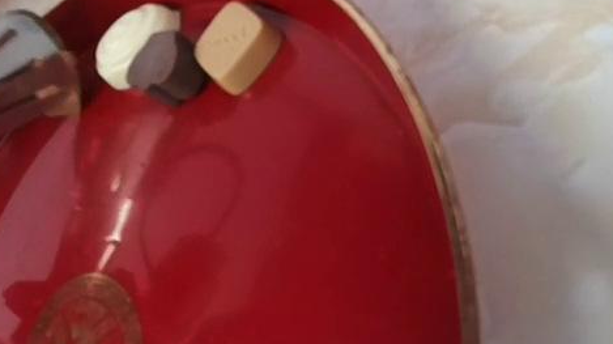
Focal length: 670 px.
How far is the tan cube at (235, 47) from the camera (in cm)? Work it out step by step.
Actual span ≈ 2.5 cm
Edges: (211, 77), (261, 17)
Span in pixels = √((261 - 211)² + (77 - 17)²) = 78 px
Depth = focal length × actual span / span in pixels = 670 × 2.5 / 78 = 21.5 cm
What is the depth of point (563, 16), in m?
0.156
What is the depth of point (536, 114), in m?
0.152
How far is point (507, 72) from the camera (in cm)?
16.1
